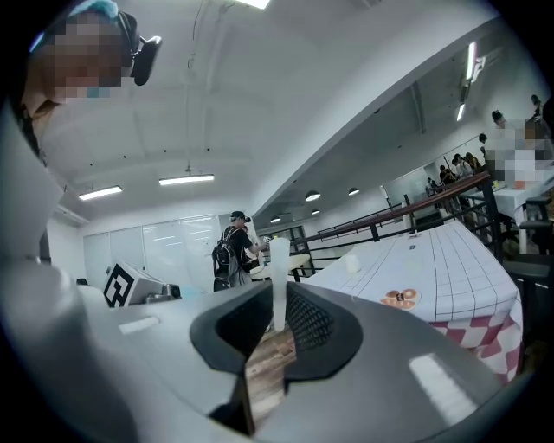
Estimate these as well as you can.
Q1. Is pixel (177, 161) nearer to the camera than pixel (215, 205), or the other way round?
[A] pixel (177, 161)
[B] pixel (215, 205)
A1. A

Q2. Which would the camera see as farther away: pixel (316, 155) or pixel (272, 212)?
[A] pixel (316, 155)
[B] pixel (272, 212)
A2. B

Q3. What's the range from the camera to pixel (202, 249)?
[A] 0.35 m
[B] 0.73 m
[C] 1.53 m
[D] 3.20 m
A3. D

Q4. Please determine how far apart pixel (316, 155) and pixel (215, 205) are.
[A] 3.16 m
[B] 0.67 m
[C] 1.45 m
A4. A

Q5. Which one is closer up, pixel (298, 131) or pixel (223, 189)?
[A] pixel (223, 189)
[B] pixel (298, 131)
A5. B

